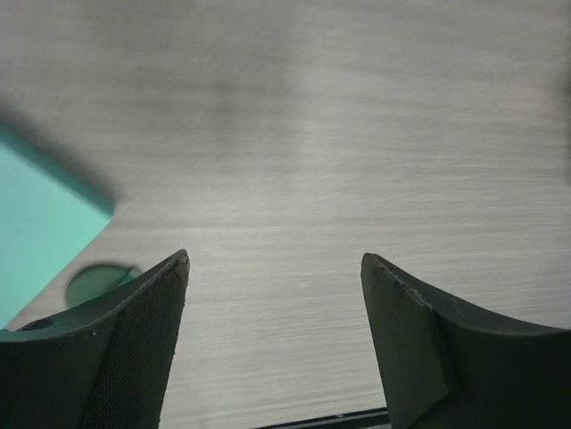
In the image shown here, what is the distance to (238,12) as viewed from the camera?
0.615ft

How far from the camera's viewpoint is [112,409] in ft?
0.265

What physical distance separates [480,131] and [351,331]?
0.645 ft

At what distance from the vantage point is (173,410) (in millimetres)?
308

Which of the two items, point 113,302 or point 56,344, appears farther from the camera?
point 113,302

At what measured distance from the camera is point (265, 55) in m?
0.200

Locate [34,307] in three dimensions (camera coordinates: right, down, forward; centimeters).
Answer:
(-16.9, 6.1, 23.3)

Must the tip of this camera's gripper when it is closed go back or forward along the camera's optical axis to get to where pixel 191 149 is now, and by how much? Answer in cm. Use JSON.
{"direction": "forward", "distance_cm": 6.4}

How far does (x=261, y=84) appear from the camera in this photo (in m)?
0.207

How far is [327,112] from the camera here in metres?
0.224

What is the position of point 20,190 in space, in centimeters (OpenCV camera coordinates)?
(-14.0, -1.4, 18.3)

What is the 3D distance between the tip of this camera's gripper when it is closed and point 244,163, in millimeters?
95

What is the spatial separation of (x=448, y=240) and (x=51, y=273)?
11.60 inches

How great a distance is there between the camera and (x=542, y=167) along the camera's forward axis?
11.36 inches

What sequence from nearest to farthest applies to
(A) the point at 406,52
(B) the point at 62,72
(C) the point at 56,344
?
(C) the point at 56,344 → (B) the point at 62,72 → (A) the point at 406,52

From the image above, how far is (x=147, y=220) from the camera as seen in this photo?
226 mm

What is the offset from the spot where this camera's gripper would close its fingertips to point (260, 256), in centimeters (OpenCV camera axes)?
(-1.6, 1.2, 11.0)

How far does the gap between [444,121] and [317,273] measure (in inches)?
5.74

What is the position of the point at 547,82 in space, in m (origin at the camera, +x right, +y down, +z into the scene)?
(0.191, -0.098, 0.253)

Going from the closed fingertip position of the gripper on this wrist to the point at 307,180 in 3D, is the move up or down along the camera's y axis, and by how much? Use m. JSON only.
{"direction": "up", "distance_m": 0.043}

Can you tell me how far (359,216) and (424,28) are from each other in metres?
0.131

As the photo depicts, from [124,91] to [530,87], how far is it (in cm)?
27.4

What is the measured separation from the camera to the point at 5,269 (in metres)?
0.203

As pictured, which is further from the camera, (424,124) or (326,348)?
(326,348)

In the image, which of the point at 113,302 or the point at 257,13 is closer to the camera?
the point at 113,302

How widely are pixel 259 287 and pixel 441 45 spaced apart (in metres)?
0.209

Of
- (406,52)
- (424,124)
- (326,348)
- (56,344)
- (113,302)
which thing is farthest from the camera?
(326,348)
